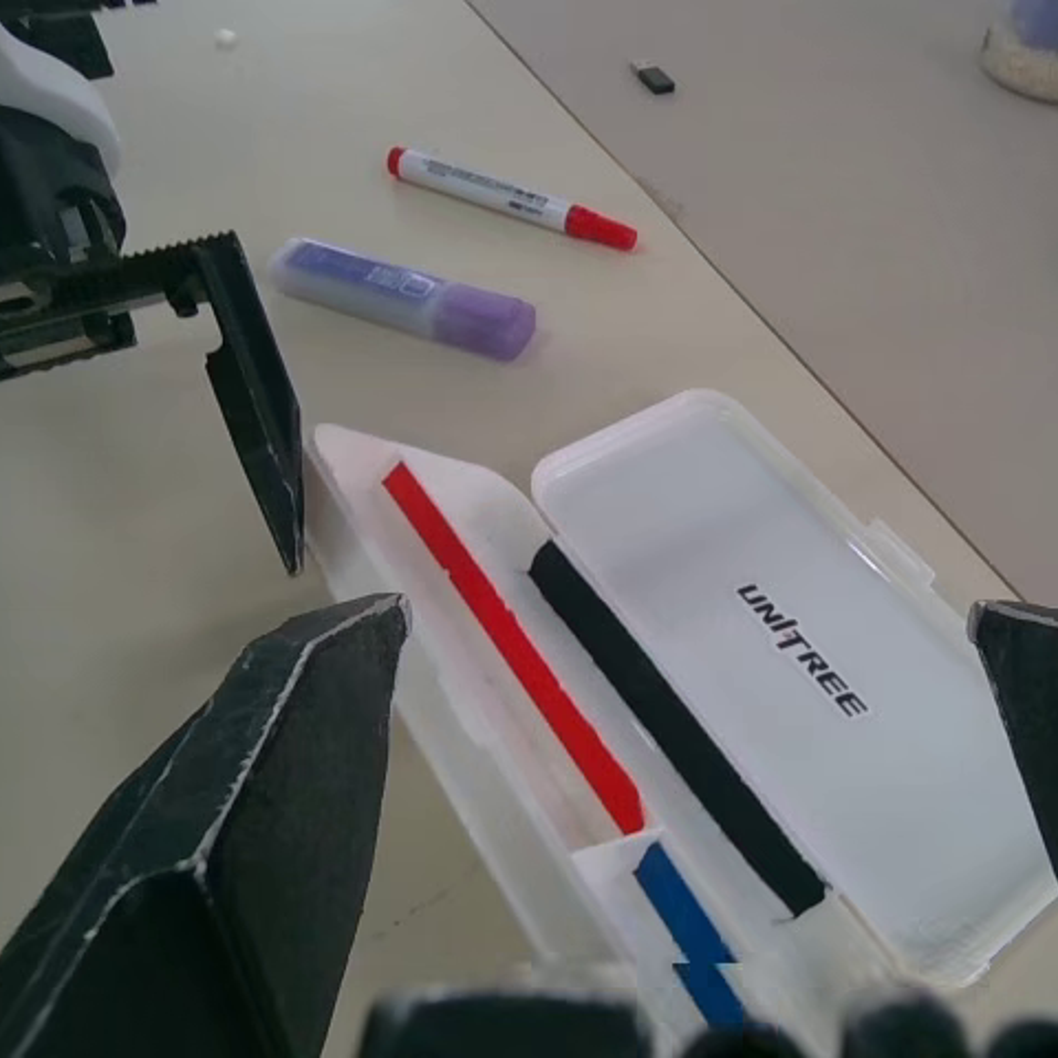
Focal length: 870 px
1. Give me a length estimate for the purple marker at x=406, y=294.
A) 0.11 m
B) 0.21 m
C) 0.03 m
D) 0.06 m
A
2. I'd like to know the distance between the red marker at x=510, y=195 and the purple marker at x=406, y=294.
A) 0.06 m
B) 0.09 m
B
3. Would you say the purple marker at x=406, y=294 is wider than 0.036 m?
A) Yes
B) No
B
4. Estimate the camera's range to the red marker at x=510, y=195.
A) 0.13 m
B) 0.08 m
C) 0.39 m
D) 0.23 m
C
